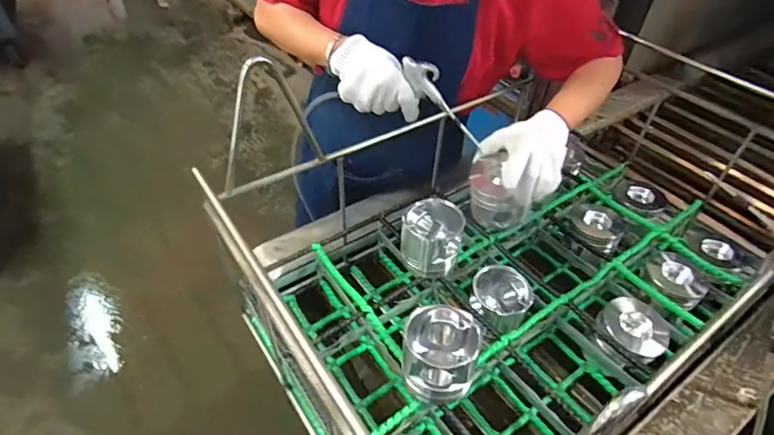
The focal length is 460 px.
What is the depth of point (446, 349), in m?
0.54
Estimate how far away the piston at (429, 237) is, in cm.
72.6
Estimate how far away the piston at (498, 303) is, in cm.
74.4
